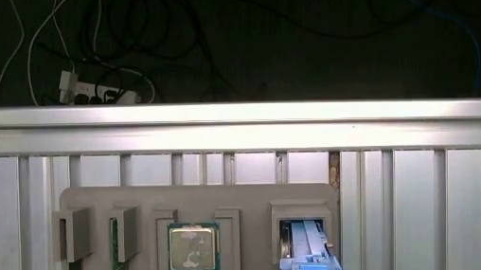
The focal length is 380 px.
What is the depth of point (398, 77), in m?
1.09
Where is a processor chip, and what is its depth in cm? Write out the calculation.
Position in the image: (192, 243)
Edge pixels: (169, 249), (218, 249)
Size in pixels = 218 - 169 = 49 px
Real size: about 3.5 cm
Distance from the camera = focal length * real size / size in pixels = 380 * 3.5 / 49 = 27.1 cm
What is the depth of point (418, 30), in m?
1.09
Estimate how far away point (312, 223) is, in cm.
23.5
